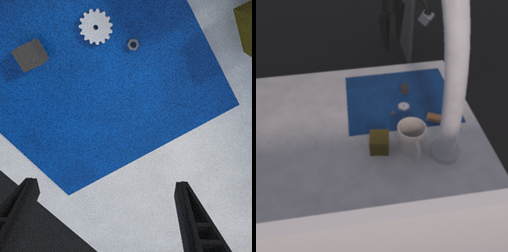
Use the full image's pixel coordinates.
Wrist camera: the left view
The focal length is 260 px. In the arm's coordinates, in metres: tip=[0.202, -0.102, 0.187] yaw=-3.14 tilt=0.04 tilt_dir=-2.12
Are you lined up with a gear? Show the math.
Gear: pixel (98, 21)
Spot straight below the gripper: (119, 51)
Error right in the picture ≈ -0.026 m
Error up in the picture ≈ 0.037 m
Picture right, in the arm's axes = (cos(yaw), sin(yaw)) = (cos(-3.14), sin(-3.14)) = (-1.000, -0.002)
Picture up, in the arm's axes = (-sin(yaw), cos(yaw)) = (0.002, -1.000)
Move = error right × picture right + error up × picture up = -0.026 × (-1.000, -0.002) + 0.037 × (0.002, -1.000) = (0.026, -0.037) m
Target = tip + move = (0.202, -0.102) + (0.026, -0.037) = (0.228, -0.139) m
Length of the move = √(0.026² + (-0.037)²) = 0.045 m
Lined up (within 0.02 m)? 0.045 ≥ 0.02, so no
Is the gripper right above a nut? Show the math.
Nut: pixel (134, 47)
Spot straight below the gripper: (119, 51)
Error right in the picture ≈ 0.019 m
Error up in the picture ≈ 0.006 m
Picture right, in the arm's axes = (cos(yaw), sin(yaw)) = (cos(-3.14), sin(-3.14)) = (-1.000, -0.002)
Picture up, in the arm's axes = (-sin(yaw), cos(yaw)) = (0.002, -1.000)
Move = error right × picture right + error up × picture up = 0.019 × (-1.000, -0.002) + 0.006 × (0.002, -1.000) = (-0.019, -0.006) m
Target = tip + move = (0.202, -0.102) + (-0.019, -0.006) = (0.183, -0.108) m
Length of the move = √((-0.019)² + (-0.006)²) = 0.01992 m
Lined up (within 0.02 m)? 0.01992 < 0.02, so yes
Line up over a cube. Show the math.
Cube: pixel (30, 55)
Spot straight below the gripper: (119, 51)
Error right in the picture ≈ -0.107 m
Error up in the picture ≈ 0.001 m
Picture right, in the arm's axes = (cos(yaw), sin(yaw)) = (cos(-3.14), sin(-3.14)) = (-1.000, -0.002)
Picture up, in the arm's axes = (-sin(yaw), cos(yaw)) = (0.002, -1.000)
Move = error right × picture right + error up × picture up = -0.107 × (-1.000, -0.002) + 0.001 × (0.002, -1.000) = (0.107, -0.001) m
Target = tip + move = (0.202, -0.102) + (0.107, -0.001) = (0.309, -0.103) m
Length of the move = √(0.107² + (-0.001)²) = 0.107 m
Lined up to begin with (within 0.02 m)? 0.107 ≥ 0.02, so no
